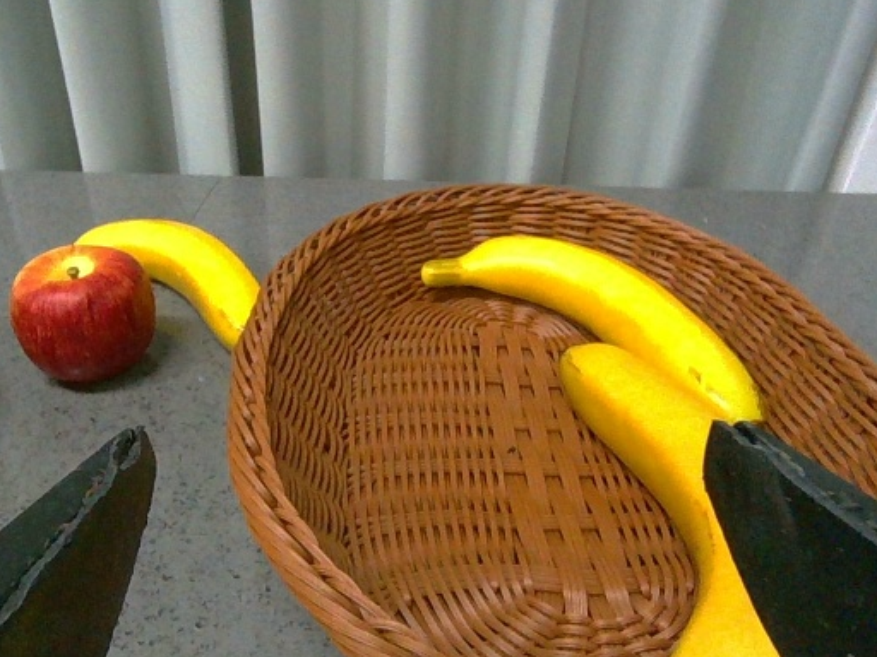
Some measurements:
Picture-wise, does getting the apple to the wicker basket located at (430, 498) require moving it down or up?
down
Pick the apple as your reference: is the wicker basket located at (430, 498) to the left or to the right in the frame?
right
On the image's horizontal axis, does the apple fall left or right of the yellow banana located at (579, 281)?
left
